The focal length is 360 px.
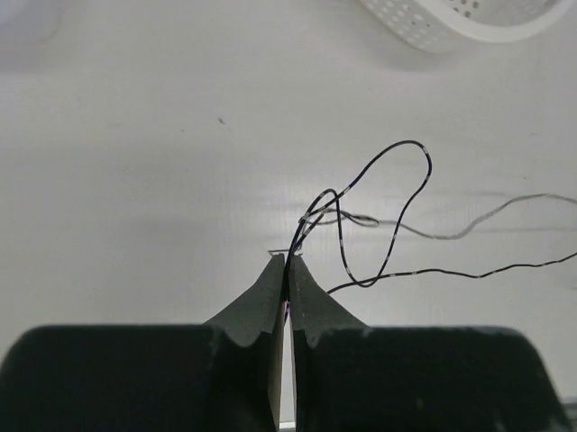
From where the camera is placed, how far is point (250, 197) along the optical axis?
31.3 centimetres

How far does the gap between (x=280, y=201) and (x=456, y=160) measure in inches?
6.75

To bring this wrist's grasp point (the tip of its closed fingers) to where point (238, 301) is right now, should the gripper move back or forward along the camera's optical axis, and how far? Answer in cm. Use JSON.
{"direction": "back", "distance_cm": 5.5}

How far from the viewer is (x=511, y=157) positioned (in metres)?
0.331

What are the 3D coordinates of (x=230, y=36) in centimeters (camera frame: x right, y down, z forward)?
(-4.3, -16.6, 30.3)

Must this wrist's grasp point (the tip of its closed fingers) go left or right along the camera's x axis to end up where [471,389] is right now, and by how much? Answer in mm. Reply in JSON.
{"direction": "right", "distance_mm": 18}

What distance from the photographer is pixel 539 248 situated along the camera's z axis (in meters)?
0.335

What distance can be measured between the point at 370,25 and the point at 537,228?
25.0cm

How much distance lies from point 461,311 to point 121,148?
0.344m

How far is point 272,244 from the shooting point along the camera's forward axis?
0.316m

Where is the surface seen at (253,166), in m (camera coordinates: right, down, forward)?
(-0.024, -0.054, 0.311)

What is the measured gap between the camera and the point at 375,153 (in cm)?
32.0

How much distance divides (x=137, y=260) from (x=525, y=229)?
36.3 centimetres

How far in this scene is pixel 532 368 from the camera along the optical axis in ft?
0.101

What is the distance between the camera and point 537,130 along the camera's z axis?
0.333 meters

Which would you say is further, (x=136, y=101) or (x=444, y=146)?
(x=444, y=146)

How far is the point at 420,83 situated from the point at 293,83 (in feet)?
0.391

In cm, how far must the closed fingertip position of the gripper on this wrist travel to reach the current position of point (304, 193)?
17.5

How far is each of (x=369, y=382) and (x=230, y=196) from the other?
28.8 centimetres

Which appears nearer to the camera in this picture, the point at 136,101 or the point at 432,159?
the point at 136,101

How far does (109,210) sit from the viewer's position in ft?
0.994

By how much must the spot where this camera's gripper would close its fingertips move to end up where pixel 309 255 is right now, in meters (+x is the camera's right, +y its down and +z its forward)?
(0.028, 0.008, 0.171)

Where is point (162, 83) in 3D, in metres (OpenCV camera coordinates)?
(-0.100, -0.124, 0.300)

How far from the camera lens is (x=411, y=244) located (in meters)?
0.327
